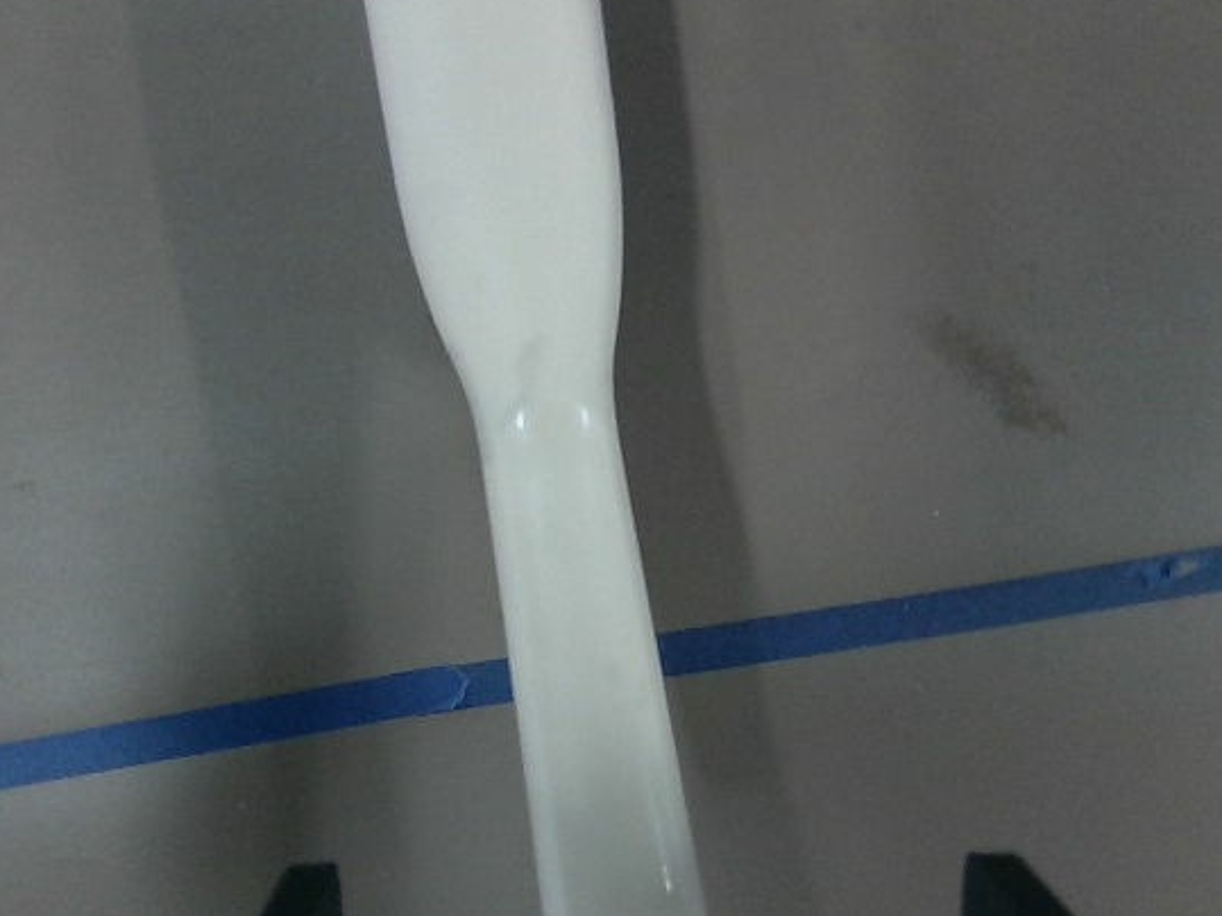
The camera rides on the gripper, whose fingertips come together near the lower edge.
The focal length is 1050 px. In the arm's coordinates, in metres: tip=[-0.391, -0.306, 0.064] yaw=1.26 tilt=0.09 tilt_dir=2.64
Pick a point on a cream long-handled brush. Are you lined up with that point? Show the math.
Cream long-handled brush: pixel (490, 51)
Going straight down, the gripper lands at: (645, 891)
Gap right in the picture ≈ -0.021 m
Gap up in the picture ≈ 0.132 m
Picture right, in the arm's axes = (cos(yaw), sin(yaw)) = (cos(1.26), sin(1.26)) = (0.306, 0.952)
Picture up, in the arm's axes = (-sin(yaw), cos(yaw)) = (-0.952, 0.306)
Move = gap right × picture right + gap up × picture up = -0.021 × (0.306, 0.952) + 0.132 × (-0.952, 0.306) = (-0.132, 0.020) m
Target = tip + move = (-0.391, -0.306) + (-0.132, 0.020) = (-0.523, -0.286) m
Length of the move = √((-0.132)² + 0.020²) = 0.134 m
Lined up (within 0.02 m)? 0.134 ≥ 0.02, so no
